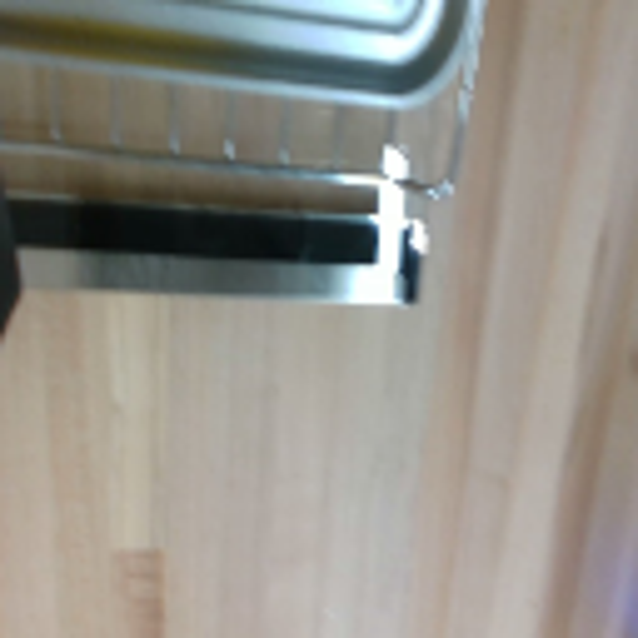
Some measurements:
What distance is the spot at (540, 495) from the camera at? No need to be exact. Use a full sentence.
Measured from the camera, the spot at (540, 495) is 41 cm away.
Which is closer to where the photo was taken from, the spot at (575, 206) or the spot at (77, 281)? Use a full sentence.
Out of the spot at (575, 206) and the spot at (77, 281), closest to the camera is the spot at (77, 281).
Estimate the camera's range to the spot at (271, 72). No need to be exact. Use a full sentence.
The distance between the lens and the spot at (271, 72) is 25 cm.
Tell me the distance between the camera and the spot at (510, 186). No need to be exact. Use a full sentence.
The depth of the spot at (510, 186) is 34 cm.
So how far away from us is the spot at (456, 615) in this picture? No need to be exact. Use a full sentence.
The estimated depth of the spot at (456, 615) from the camera is 43 cm.
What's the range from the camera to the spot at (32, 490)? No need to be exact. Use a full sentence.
The picture puts the spot at (32, 490) at a depth of 35 cm.
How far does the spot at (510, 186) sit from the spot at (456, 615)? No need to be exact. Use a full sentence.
Taking depth into account, the spot at (456, 615) and the spot at (510, 186) are 23 cm apart.
